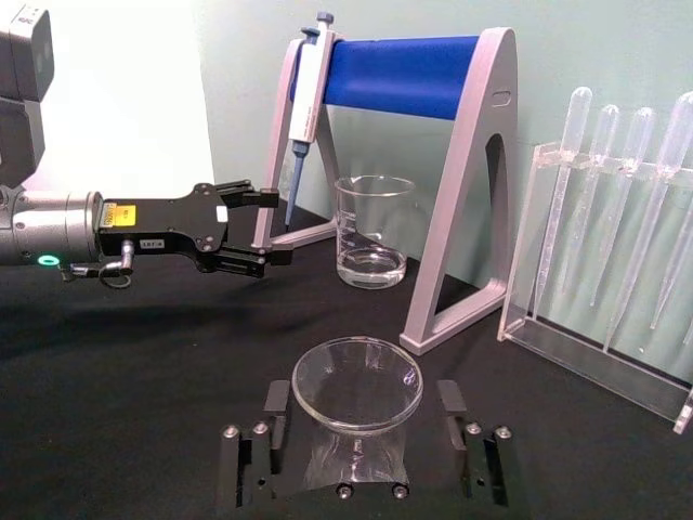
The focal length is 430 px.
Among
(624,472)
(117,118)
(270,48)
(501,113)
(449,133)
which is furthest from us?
(117,118)

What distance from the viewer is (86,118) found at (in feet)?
2.864

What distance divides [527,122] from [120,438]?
444 millimetres

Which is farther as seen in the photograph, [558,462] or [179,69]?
[179,69]

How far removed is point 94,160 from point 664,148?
0.990 metres

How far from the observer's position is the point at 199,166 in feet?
3.443

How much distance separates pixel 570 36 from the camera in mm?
365

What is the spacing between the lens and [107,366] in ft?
1.215

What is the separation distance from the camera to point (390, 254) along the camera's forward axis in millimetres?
499

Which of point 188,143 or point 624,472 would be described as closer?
point 624,472

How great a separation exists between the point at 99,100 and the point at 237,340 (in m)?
0.742

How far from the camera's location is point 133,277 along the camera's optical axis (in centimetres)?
52.1

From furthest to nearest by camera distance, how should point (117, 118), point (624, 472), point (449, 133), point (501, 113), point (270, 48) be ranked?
point (117, 118)
point (270, 48)
point (449, 133)
point (501, 113)
point (624, 472)

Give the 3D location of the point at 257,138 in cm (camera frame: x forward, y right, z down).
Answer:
(84.9, -17.2, -24.4)

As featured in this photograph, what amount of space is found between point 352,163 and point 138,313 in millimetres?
363

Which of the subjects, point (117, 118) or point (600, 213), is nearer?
point (600, 213)

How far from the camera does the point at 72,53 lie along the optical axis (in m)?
0.821

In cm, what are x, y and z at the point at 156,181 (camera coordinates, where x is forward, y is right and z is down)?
(100.2, -44.2, -18.6)

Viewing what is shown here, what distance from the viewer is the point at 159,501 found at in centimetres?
25.8

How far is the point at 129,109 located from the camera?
0.914 m

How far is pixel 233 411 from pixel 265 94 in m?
0.622

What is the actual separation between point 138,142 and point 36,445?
0.802m

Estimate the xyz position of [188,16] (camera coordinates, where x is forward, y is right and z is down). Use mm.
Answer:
(913, -334, -527)
